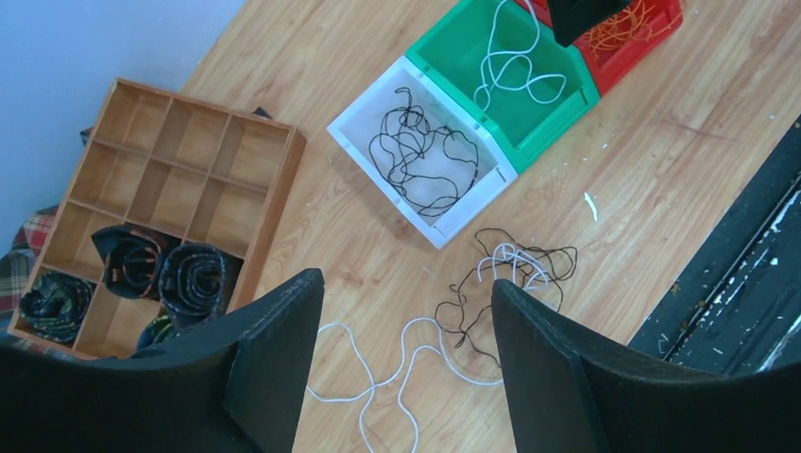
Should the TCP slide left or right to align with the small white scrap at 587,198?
Right.
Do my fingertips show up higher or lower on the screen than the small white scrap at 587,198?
Lower.
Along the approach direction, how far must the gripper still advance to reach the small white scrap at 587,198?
0.240 m.
